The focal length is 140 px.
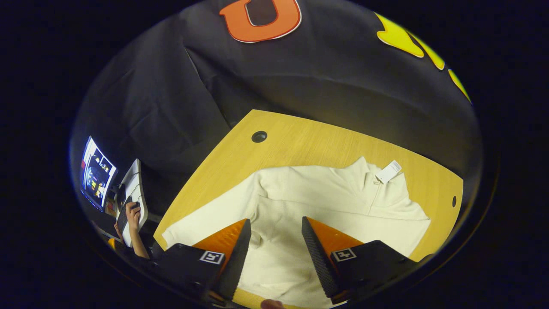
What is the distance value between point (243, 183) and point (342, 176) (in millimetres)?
262

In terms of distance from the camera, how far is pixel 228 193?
35.2 cm

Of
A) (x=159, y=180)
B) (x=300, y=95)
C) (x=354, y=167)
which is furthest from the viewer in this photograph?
(x=159, y=180)

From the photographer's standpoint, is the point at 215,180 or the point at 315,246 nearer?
the point at 315,246

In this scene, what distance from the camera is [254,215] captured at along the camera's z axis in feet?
0.854

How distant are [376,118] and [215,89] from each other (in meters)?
0.747

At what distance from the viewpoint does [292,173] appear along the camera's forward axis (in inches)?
13.60

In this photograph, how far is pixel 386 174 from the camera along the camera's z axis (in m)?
0.277

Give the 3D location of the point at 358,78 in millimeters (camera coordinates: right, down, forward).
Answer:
(213, -231, 250)

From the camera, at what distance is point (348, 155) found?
356 millimetres

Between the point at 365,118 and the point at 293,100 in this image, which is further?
the point at 293,100

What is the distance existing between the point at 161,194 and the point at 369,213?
137.4cm

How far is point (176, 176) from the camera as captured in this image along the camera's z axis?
0.907 meters

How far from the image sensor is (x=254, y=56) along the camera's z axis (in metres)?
0.336

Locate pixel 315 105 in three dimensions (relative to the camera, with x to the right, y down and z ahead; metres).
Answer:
(0.133, -0.200, 0.418)

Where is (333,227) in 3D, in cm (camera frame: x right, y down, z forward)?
(12.7, 17.3, 24.5)

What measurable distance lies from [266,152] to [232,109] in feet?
1.541

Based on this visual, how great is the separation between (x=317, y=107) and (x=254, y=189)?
1.159 ft

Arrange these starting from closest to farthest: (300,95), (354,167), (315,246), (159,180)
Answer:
1. (315,246)
2. (354,167)
3. (300,95)
4. (159,180)

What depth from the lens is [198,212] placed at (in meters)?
0.330

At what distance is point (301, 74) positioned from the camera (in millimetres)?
336

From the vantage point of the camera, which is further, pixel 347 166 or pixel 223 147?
pixel 223 147

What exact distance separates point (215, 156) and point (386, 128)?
1.920 ft
